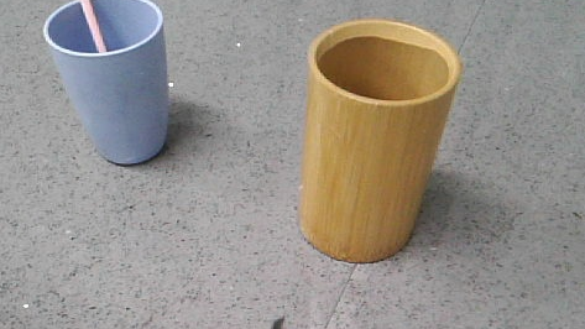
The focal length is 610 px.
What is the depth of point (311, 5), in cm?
63.1
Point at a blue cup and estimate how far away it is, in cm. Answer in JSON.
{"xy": [118, 93], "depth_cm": 40.7}
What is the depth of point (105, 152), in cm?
46.3
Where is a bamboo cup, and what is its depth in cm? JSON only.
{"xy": [385, 76], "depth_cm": 37.4}
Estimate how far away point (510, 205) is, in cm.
43.6
